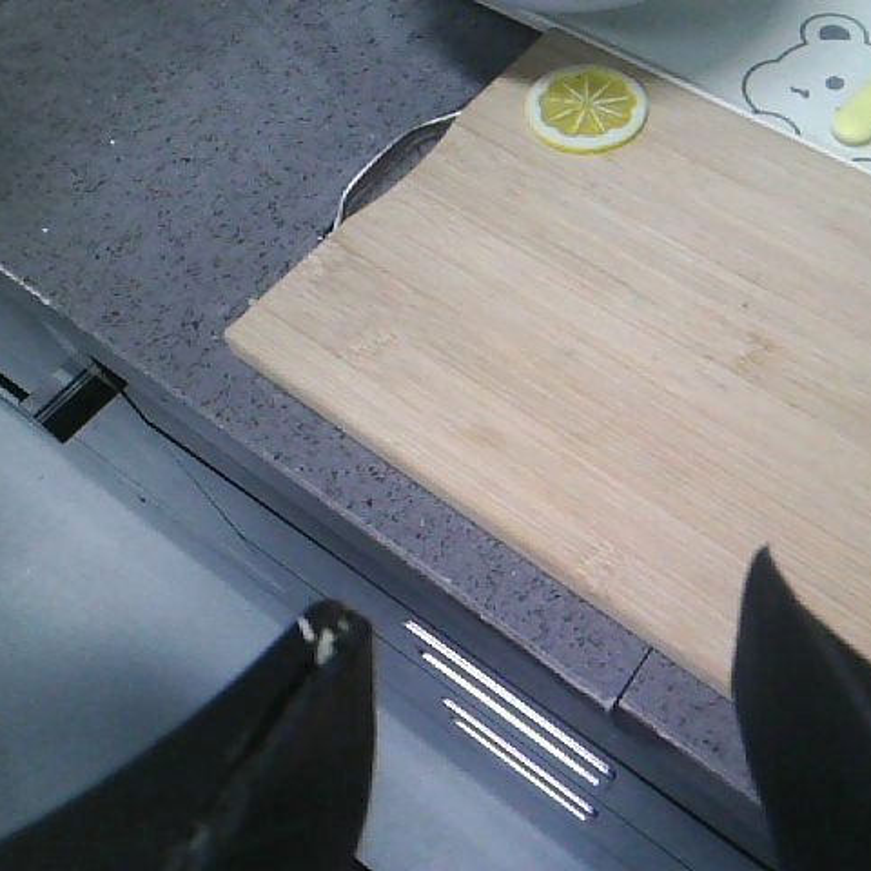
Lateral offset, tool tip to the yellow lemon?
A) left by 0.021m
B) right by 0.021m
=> B)
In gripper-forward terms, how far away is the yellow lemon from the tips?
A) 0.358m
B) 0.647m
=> A)
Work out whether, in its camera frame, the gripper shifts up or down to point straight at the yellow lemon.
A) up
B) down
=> A)
